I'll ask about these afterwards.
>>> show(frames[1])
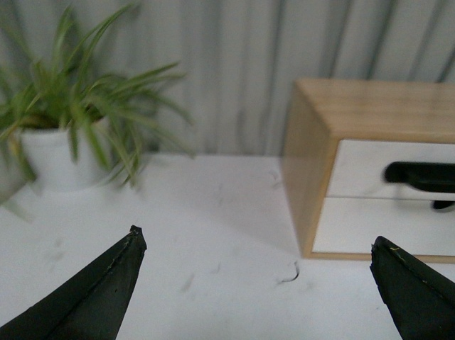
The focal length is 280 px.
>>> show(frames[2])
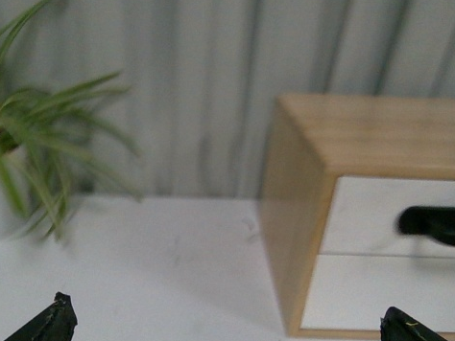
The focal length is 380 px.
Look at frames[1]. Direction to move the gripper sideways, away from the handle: left.
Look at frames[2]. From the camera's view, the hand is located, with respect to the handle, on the left.
